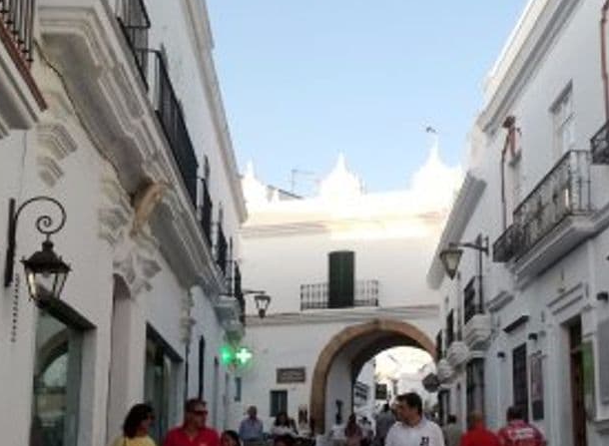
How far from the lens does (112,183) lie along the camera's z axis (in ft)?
38.2

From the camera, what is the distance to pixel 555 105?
58.8 ft

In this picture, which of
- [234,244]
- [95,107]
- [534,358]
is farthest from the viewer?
[234,244]

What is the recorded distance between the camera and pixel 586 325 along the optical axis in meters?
15.9

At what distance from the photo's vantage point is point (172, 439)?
9.54 meters

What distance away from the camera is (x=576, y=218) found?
15.5m

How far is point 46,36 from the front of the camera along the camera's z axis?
904 centimetres

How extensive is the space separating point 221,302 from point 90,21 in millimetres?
15848

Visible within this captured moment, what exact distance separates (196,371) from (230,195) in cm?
759

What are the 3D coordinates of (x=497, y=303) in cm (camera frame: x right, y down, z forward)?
(381, 160, 2283)

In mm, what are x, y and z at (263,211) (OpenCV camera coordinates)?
(-1368, -392, 38846)

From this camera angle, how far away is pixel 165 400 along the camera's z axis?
16862 mm

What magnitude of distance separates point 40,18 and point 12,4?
201 cm

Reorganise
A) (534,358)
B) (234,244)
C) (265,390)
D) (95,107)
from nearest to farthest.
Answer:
(95,107)
(534,358)
(234,244)
(265,390)

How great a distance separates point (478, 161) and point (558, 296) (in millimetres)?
8296

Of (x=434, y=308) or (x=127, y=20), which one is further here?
(x=434, y=308)

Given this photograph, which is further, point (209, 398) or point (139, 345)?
point (209, 398)

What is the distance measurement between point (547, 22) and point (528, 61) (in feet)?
5.39

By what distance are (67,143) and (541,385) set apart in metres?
11.4

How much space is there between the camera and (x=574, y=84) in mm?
16680

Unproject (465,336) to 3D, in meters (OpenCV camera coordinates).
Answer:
(3.67, 2.59, 26.33)

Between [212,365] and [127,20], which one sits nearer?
[127,20]

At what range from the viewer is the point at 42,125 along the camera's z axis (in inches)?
351
